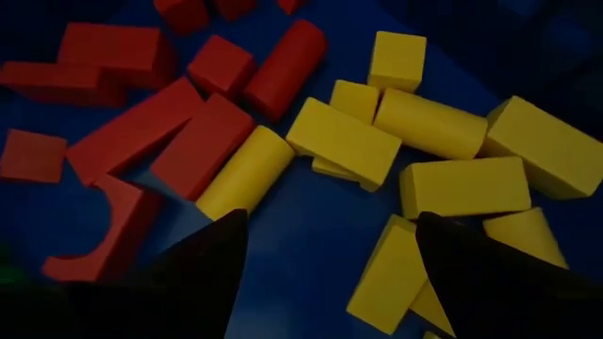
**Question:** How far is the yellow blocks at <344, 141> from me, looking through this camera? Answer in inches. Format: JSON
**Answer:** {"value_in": 6.9}

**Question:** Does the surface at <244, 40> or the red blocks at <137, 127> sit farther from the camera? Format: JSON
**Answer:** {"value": "surface at <244, 40>"}

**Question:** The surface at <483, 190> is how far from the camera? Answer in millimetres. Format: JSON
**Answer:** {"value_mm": 163}

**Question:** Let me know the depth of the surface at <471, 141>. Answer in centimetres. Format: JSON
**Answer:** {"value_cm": 17.1}

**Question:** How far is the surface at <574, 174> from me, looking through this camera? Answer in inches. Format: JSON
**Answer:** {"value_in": 6.3}

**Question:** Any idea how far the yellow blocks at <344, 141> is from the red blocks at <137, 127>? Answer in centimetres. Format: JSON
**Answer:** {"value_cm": 12.9}

